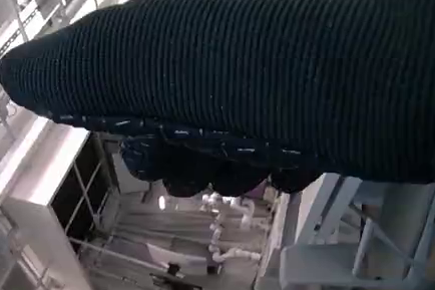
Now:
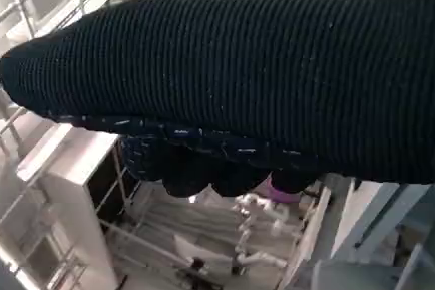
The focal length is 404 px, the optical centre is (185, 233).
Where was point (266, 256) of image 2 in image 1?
[240, 251]
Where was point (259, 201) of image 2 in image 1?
[224, 198]
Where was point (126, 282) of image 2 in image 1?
out of view
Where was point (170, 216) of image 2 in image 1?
[141, 225]
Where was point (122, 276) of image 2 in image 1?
out of view
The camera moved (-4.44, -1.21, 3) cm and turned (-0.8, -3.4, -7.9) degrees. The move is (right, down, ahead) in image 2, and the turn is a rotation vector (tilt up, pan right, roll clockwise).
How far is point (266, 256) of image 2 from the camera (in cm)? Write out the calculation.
Match in image 1: (240, 251)
Lens distortion: small
Corrected for the turn = (240, 251) rotated by (0.8, 3.4, 7.9) degrees = (262, 255)
Shift in x = 262 - 266 = -4 px, too small to triangulate
Depth by eye ≈ 451.8 cm
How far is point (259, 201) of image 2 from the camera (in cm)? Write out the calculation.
Match in image 1: (224, 198)
Lens distortion: small
Corrected for the turn = (224, 198) rotated by (0.8, 3.4, 7.9) degrees = (253, 199)
Shift in x = 253 - 259 = -6 px, too small to triangulate
Depth by eye ≈ 384.5 cm
